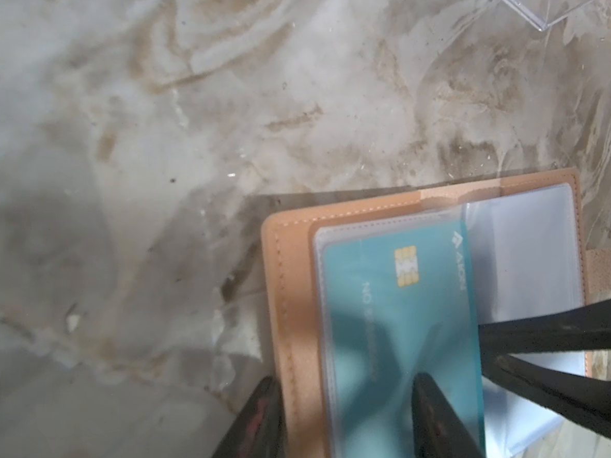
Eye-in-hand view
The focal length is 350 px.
Input: Which way is the teal credit card seen at column 372, row 304 from the fingertips, left or right, and how far (inches)? Number only. Positive means left.
Output: -0.3
Input: what's the in-plane offset to the salmon-pink card holder seen at column 291, row 304 from the tool tip's line
[inches] Number only. Positive means left and up.
Output: (0.5, 0.9)
Input: The teal credit card seen at column 372, row 304 relative to the end effector axis, up/down, as seen from the wrist camera (inches)? Number only. Positive means up.
Output: 0.7
Input: Robot self-check: advance 1 inch in gripper direction; still short of the salmon-pink card holder seen at column 291, row 304? Return a boolean.
Output: false
